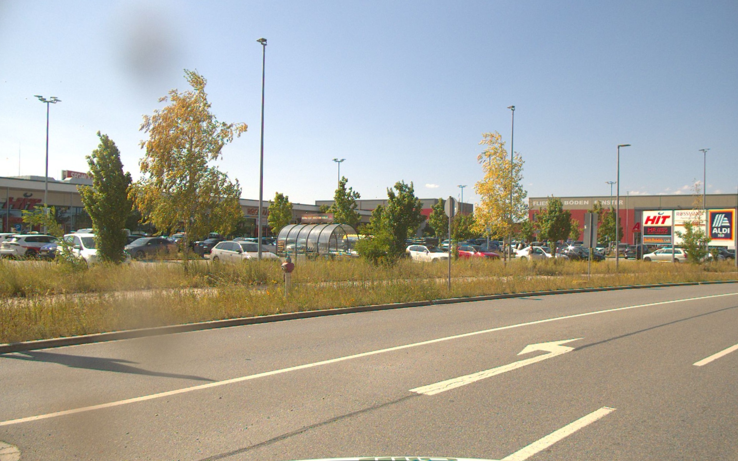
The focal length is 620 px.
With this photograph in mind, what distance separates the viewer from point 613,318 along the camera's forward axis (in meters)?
12.3

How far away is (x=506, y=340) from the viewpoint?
9302mm

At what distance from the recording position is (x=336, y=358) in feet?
25.7

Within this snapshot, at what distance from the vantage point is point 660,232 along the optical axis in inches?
2105

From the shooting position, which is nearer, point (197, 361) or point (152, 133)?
point (197, 361)

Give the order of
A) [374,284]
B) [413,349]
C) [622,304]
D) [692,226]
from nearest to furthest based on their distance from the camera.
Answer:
[413,349]
[622,304]
[374,284]
[692,226]

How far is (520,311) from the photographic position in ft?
44.6

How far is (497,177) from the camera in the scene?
33.1 meters

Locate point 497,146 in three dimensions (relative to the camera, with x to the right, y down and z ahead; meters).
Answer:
(6.50, -4.07, 32.89)

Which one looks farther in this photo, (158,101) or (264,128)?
(264,128)

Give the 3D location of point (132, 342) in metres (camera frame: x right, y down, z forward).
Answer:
(-3.51, 1.60, 9.00)

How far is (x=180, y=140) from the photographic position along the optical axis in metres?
19.2

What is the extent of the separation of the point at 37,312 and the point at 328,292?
665 cm

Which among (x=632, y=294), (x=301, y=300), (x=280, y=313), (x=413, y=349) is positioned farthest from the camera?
(x=632, y=294)

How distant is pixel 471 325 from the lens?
432 inches

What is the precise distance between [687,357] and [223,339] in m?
6.53

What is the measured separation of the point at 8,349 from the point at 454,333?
6377 mm

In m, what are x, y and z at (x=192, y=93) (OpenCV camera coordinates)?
(-5.73, -3.97, 19.46)

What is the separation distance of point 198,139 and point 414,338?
12.0 m

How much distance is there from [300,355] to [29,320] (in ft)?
15.7

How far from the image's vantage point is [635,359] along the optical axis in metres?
8.01

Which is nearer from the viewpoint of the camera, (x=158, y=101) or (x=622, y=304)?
(x=622, y=304)

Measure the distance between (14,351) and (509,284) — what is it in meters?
14.0
